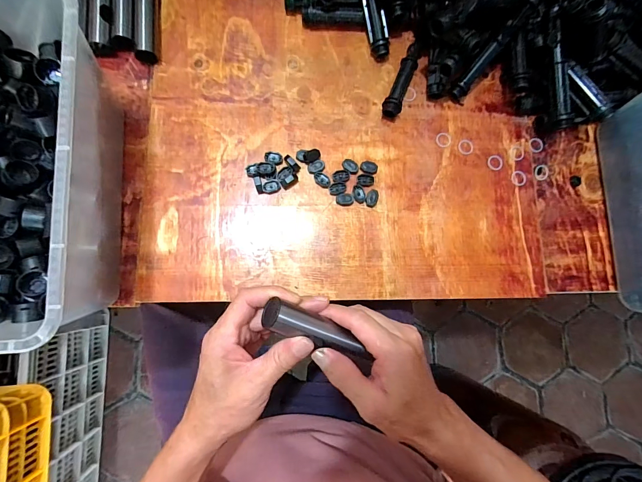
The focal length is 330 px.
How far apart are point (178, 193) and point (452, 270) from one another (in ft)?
1.146

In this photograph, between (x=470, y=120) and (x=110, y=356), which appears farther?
(x=110, y=356)

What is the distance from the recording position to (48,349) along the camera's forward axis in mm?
747

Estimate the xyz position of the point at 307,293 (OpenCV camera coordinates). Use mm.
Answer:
(-16, 62, 388)

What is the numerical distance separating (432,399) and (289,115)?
1.167ft

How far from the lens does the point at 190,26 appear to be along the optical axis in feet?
1.398

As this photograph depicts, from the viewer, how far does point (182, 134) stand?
0.404 meters

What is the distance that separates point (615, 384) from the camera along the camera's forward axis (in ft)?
3.421

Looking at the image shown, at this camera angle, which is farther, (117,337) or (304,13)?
(117,337)

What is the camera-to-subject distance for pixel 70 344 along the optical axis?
809mm

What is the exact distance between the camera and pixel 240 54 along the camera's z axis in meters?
0.425

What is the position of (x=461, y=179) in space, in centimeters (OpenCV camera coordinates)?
(18.4, -8.1, 42.5)

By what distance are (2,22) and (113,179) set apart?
0.726 ft

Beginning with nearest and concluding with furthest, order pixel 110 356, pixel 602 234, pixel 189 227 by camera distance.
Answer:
pixel 189 227 → pixel 602 234 → pixel 110 356

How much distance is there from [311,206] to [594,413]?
121.6 cm

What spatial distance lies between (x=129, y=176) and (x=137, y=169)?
0.041 ft

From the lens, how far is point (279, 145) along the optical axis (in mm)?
412

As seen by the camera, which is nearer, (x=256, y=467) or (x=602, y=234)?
(x=256, y=467)

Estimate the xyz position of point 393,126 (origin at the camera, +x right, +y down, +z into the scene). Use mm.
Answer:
(95, -150, 428)

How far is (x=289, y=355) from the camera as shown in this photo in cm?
25.9

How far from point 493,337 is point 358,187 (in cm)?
90.5

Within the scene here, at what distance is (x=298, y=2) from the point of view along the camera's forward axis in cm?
42.1

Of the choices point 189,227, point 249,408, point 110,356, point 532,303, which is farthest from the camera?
point 532,303
